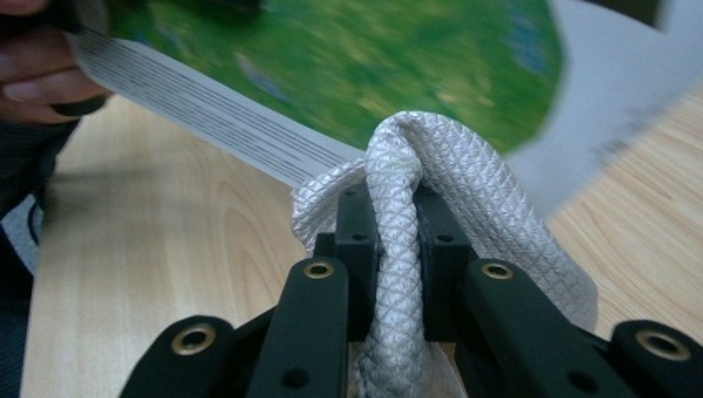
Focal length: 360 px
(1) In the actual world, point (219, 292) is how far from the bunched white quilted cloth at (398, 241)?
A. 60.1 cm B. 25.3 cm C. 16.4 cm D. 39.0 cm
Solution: C. 16.4 cm
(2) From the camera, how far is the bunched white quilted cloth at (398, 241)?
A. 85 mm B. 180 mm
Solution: A. 85 mm
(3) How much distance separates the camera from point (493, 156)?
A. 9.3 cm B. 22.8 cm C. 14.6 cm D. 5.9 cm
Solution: A. 9.3 cm
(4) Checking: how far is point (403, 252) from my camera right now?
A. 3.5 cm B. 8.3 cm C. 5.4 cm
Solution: B. 8.3 cm
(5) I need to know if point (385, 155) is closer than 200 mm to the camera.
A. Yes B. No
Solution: A. Yes
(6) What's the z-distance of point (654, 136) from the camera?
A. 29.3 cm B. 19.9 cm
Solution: A. 29.3 cm
